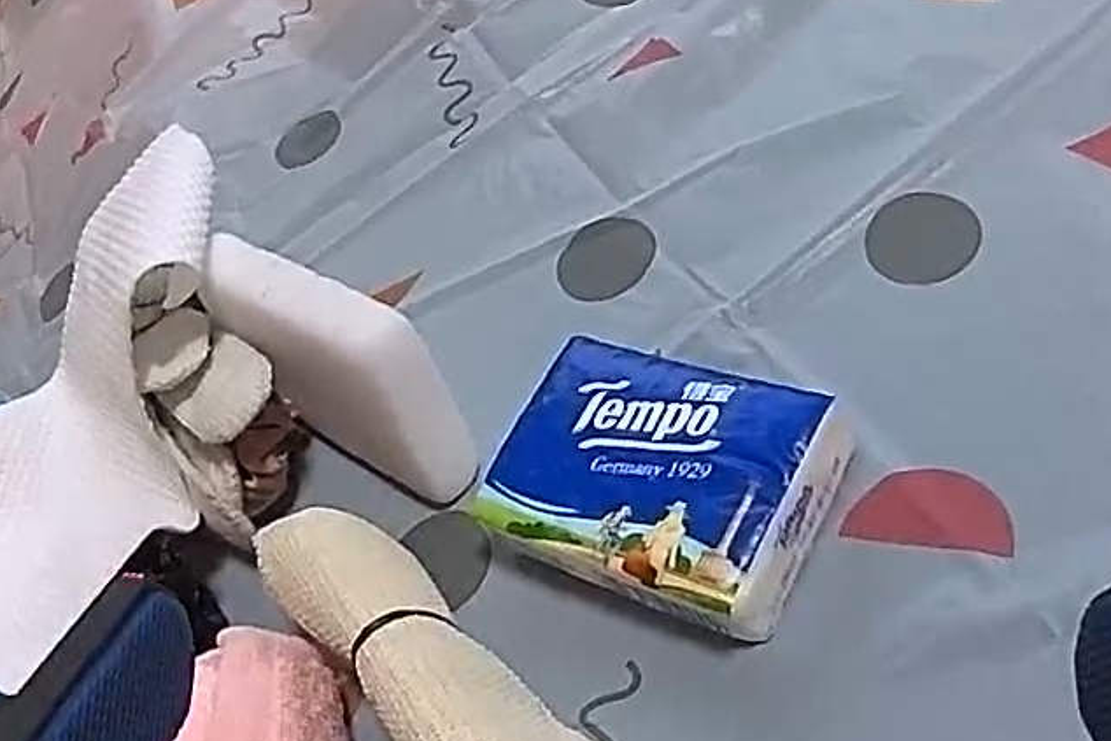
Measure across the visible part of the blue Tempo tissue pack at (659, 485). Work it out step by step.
Actual span ≈ 5.4 cm
Edges: (615, 594), (707, 368)
Span in the image = √((707 − 615)² + (594 − 368)²) = 244 px
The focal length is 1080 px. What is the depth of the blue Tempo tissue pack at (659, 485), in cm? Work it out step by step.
Depth = focal length × actual span / span in the image = 1080 × 5.4 / 244 = 23.9 cm
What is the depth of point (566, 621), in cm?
24.3
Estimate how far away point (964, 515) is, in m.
0.222
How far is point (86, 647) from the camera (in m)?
0.089
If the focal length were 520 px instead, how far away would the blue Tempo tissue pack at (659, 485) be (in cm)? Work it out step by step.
Depth = focal length × actual span / span in the image = 520 × 5.4 / 244 = 11.5 cm
